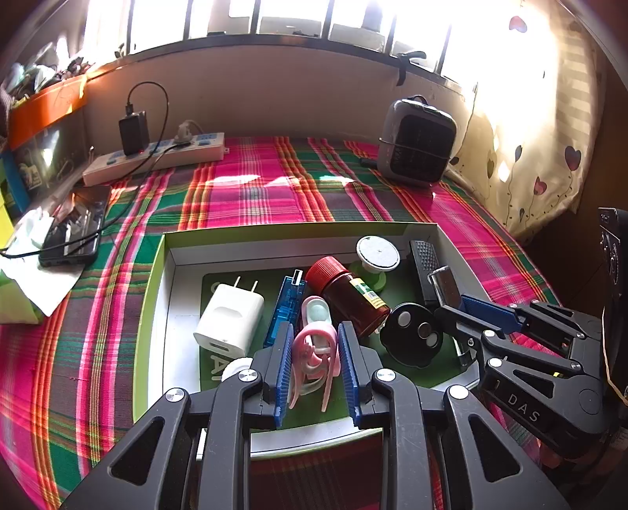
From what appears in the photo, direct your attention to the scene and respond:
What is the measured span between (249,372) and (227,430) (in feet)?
0.092

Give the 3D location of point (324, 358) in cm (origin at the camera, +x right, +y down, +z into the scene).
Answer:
(0.6, 4.7, 11.9)

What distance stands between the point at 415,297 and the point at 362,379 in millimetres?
134

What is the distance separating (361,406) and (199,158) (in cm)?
36.4

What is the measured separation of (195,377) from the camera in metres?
0.122

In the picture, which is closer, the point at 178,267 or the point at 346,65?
the point at 178,267

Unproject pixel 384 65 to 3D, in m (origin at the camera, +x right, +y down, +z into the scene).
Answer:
(0.148, -0.422, 0.359)

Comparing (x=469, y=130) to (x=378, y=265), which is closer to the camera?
(x=378, y=265)

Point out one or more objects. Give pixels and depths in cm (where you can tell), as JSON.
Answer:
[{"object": "black round disc", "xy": [414, 334], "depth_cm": 14.6}, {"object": "translucent blue USB stick", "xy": [285, 310], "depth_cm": 14.2}, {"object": "dark phone", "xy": [75, 226]}, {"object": "pink plastic clip", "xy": [314, 353], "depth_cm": 11.8}]

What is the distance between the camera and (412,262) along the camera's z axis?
0.198 m

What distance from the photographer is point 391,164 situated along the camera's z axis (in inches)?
12.80

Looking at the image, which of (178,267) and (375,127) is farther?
(375,127)

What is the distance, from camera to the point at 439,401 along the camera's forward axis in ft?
0.212

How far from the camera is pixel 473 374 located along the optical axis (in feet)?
0.477

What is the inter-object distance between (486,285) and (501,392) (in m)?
0.186

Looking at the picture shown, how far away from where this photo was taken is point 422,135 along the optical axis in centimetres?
28.9

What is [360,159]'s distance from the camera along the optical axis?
0.380 m

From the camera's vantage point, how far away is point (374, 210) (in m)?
0.277
